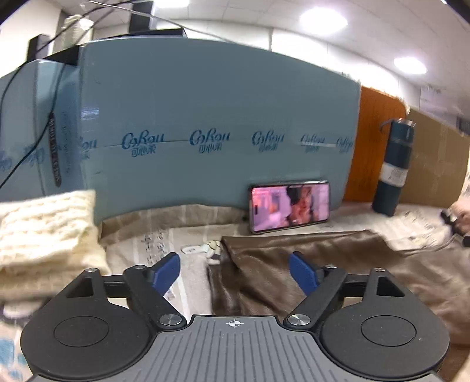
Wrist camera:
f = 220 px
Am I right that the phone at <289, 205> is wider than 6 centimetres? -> yes
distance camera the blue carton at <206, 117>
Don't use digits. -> twenty-six centimetres
